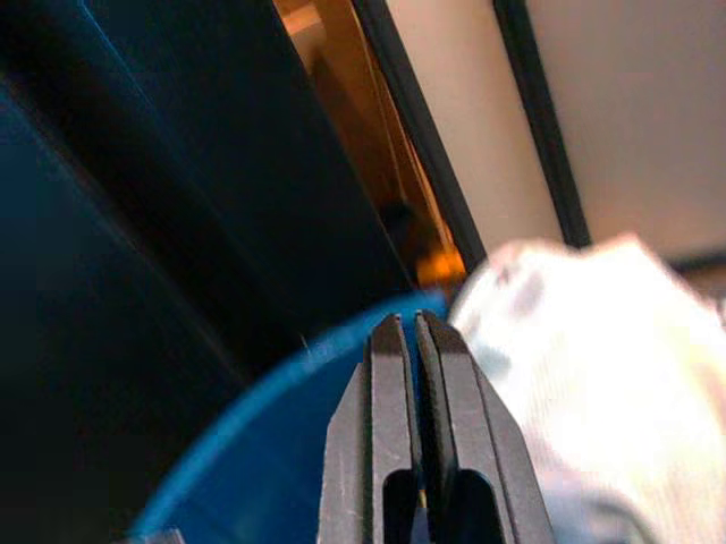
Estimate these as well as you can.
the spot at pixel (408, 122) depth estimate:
23 inches
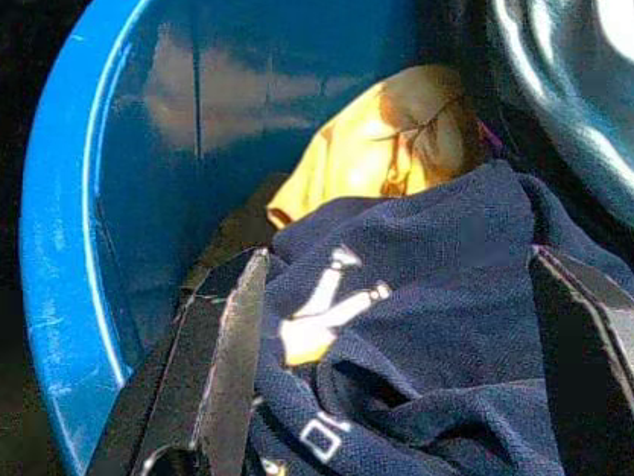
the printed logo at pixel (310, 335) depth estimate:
8 inches
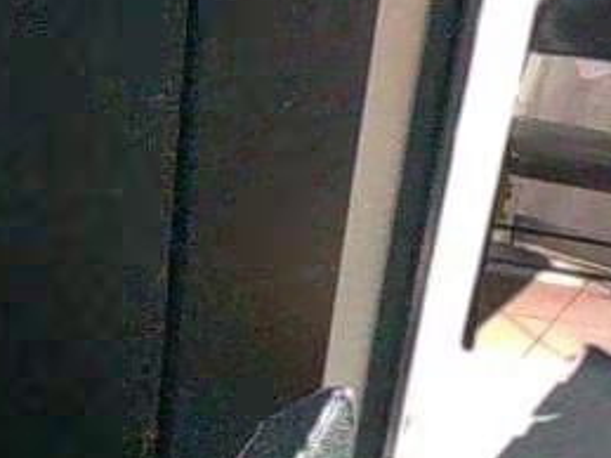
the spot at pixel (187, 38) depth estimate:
8 inches
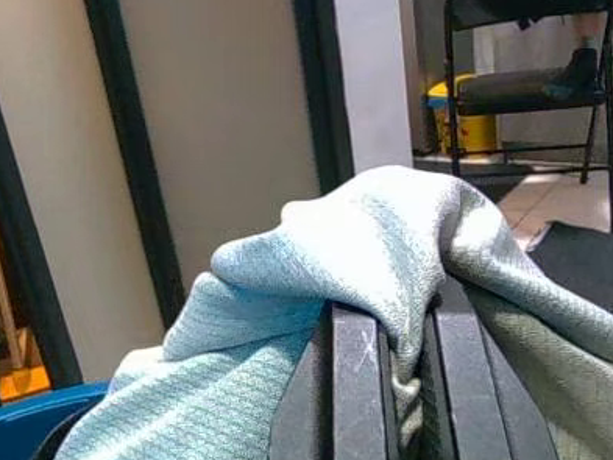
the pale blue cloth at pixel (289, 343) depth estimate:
4 inches
